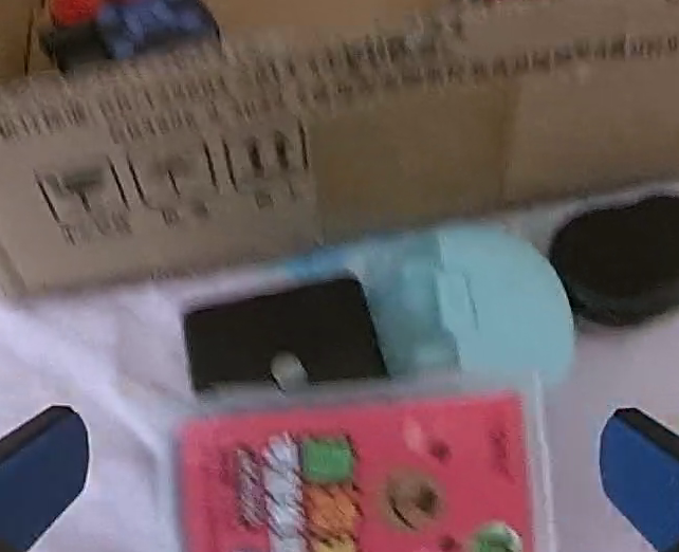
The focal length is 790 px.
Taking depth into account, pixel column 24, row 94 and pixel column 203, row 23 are 85mm apart.
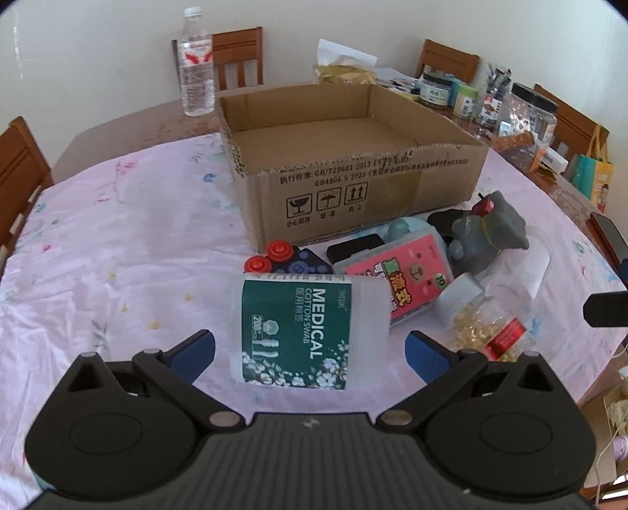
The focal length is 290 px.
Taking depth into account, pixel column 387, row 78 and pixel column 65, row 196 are 1317mm apart.
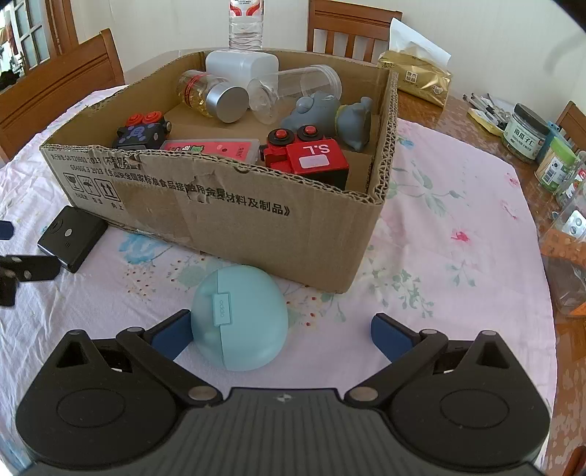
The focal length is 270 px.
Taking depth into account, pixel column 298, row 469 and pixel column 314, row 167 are 154mm apart.
